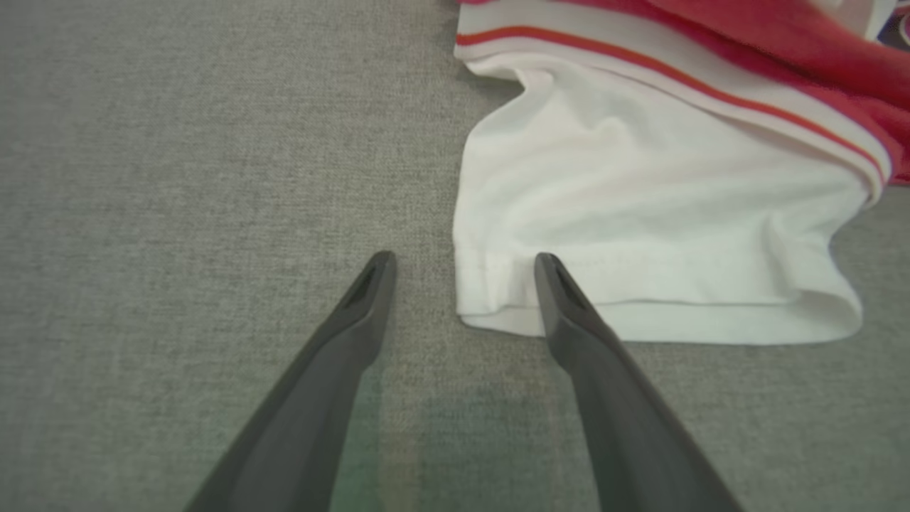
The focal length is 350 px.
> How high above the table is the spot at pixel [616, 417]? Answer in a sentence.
Its height is 3.1 centimeters.
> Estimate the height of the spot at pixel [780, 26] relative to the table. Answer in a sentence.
It's 3.5 centimeters up.
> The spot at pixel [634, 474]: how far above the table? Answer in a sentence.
Its height is 3.6 centimeters.
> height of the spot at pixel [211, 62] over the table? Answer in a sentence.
It's 0.0 centimeters up.
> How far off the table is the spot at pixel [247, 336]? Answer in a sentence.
Its height is 0.0 centimeters.
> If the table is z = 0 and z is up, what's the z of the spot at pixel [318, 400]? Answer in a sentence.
Its height is 2.8 centimeters.
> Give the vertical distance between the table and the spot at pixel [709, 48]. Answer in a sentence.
It's 2.3 centimeters up.
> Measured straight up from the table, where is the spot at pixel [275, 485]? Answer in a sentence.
Its height is 3.6 centimeters.
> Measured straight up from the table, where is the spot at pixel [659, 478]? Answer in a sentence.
It's 3.8 centimeters up.
